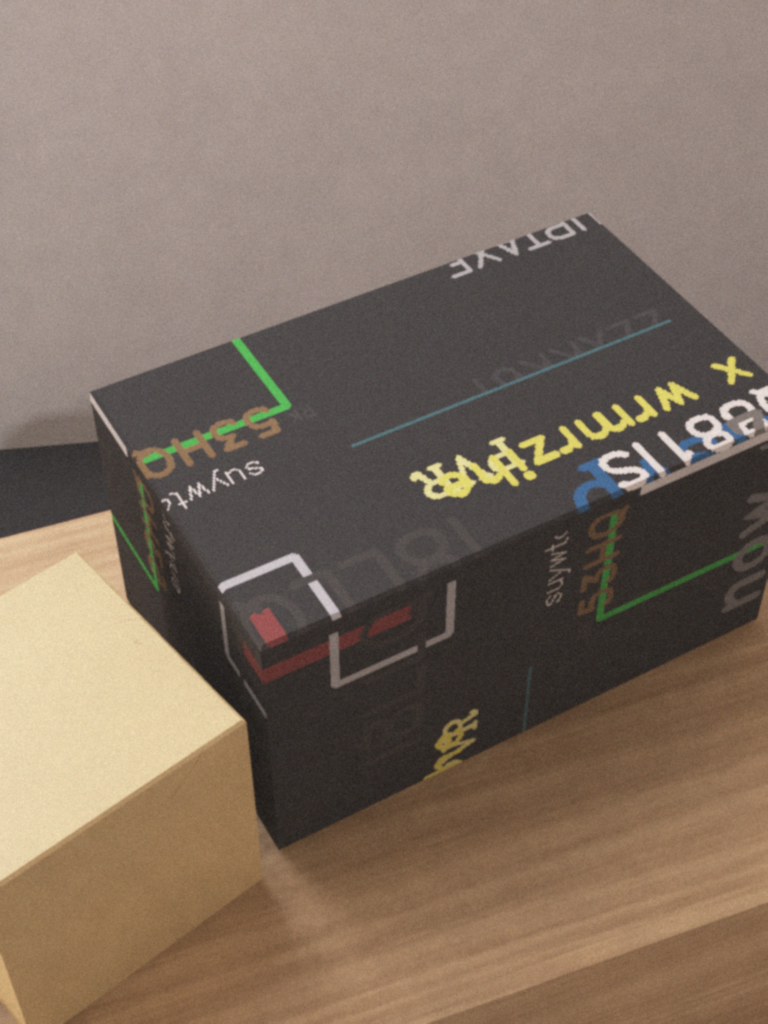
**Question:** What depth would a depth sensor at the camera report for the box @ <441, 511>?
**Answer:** I'd say 31.0 cm.

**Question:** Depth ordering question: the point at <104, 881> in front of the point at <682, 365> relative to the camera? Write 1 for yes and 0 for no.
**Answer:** 1

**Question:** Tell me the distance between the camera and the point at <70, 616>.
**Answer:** Maybe 30.8 cm.

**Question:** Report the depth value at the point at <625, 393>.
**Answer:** 33.3 cm, roughly.

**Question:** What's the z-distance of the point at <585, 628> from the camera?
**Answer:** Estimated at 34.1 cm.

